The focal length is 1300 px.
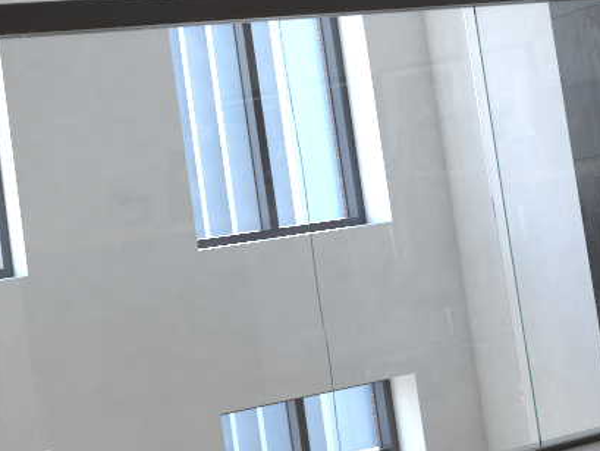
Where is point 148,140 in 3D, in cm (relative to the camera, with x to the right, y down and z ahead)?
(-25, -14, 216)

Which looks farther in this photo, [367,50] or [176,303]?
[367,50]

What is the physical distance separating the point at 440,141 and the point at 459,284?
0.26m

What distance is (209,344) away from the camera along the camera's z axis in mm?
2189

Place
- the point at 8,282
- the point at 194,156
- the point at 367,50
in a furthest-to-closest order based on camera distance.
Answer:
the point at 367,50 > the point at 194,156 > the point at 8,282

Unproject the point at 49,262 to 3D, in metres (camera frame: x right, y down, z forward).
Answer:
(-0.40, 0.06, 2.08)

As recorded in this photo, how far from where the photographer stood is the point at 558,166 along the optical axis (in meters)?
2.51

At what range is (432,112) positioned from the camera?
239 centimetres

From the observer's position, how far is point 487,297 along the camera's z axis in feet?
7.95

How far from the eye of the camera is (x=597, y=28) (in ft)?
8.42

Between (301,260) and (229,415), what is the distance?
0.95ft

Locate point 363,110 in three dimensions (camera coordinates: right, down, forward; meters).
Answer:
(0.11, -0.21, 2.34)

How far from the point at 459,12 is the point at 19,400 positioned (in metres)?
1.07

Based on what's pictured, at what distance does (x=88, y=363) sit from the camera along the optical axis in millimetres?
2103

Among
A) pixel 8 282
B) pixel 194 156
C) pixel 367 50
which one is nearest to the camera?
pixel 8 282

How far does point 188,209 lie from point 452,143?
536mm

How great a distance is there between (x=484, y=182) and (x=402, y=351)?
0.36 meters

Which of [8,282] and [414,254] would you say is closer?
[8,282]

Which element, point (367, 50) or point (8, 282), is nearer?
point (8, 282)

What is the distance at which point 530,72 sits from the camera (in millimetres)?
2492

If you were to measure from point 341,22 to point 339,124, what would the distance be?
0.18m

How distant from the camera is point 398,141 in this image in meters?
2.36

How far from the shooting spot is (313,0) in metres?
2.28
